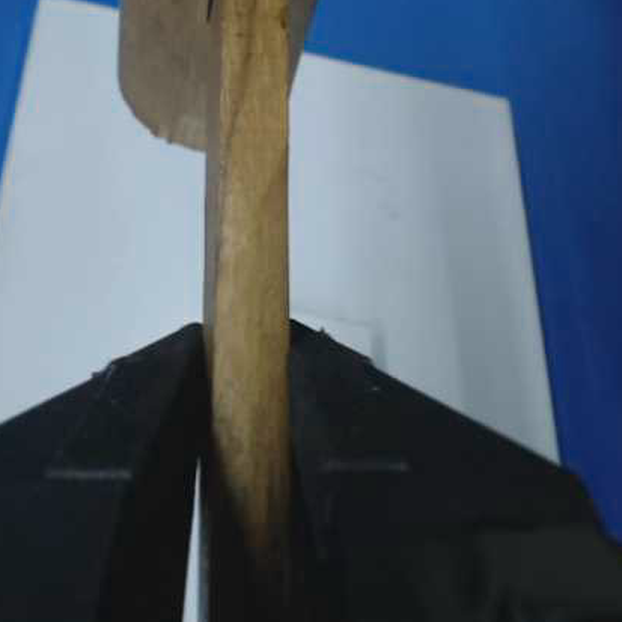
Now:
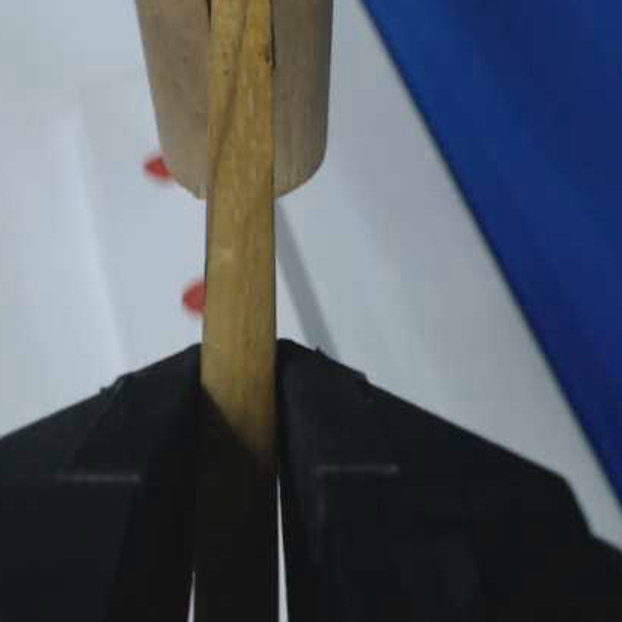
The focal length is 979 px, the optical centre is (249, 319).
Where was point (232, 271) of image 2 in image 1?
moved
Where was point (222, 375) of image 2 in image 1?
moved
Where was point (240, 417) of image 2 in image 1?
moved
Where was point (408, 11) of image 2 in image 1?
[571, 274]
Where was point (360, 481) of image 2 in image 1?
on the gripper
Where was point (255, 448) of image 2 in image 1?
moved
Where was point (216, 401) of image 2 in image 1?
moved
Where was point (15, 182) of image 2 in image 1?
[112, 334]
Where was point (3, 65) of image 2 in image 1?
[140, 182]
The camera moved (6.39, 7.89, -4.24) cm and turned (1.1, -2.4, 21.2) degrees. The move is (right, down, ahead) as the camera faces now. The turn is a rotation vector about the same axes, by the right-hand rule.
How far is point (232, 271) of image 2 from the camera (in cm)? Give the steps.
Same point in image 1: it moved, so can't triangulate
Estimated depth ≈ 13.6 cm
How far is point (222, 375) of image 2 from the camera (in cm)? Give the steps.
Same point in image 1: it moved, so can't triangulate
Estimated depth ≈ 13.0 cm
